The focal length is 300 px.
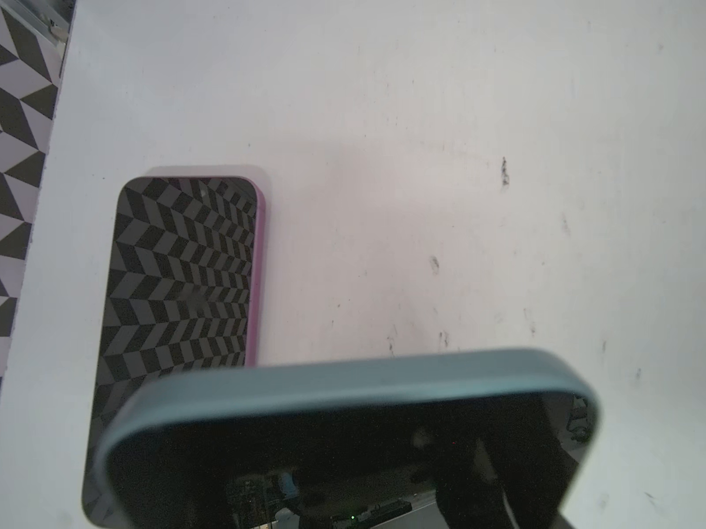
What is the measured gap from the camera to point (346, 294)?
138 millimetres

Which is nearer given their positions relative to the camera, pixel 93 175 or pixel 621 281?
pixel 621 281

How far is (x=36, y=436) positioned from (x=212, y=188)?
0.474 feet

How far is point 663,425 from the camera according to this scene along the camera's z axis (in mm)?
116

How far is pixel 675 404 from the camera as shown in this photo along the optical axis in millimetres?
117

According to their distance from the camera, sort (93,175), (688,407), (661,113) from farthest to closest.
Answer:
1. (93,175)
2. (661,113)
3. (688,407)

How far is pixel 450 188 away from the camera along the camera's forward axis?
0.144 meters

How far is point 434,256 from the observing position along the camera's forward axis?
0.138 meters

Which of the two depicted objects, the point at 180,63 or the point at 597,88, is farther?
the point at 180,63

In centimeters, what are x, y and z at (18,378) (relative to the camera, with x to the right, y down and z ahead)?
(-17.3, 5.5, 15.0)

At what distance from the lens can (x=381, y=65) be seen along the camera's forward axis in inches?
6.36

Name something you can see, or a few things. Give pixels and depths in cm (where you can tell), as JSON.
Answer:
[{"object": "teal-edged phone", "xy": [351, 440]}, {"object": "pink-edged phone", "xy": [182, 274], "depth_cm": 13.9}]

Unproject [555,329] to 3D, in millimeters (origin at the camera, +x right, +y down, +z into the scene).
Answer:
(87, 26, 127)

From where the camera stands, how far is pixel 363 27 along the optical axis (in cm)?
16.7

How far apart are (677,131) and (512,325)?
113 mm

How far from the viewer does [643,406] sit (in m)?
0.118

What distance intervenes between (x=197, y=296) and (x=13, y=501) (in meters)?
0.131

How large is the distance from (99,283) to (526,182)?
21.8 cm
